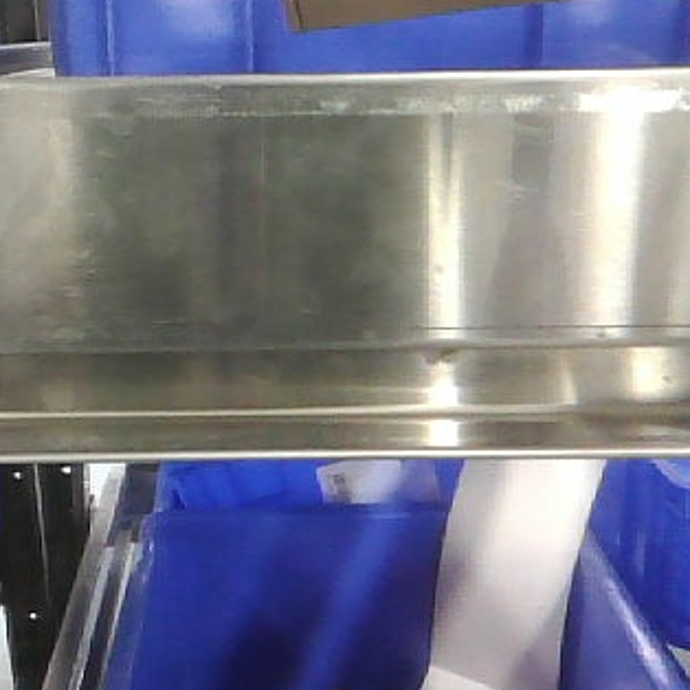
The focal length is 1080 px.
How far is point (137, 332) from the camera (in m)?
0.276
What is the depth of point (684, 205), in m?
0.267
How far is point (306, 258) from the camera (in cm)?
27.0
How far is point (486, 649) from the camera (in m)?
0.867
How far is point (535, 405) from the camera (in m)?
0.311
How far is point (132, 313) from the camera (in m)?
0.275
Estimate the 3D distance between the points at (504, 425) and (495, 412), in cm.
0.5
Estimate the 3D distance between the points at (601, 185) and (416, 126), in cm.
4.8
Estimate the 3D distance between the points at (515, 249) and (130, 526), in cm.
117.9
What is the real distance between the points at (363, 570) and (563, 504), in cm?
16.9
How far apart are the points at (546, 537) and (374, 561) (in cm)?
13.8
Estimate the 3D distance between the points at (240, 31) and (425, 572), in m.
0.527
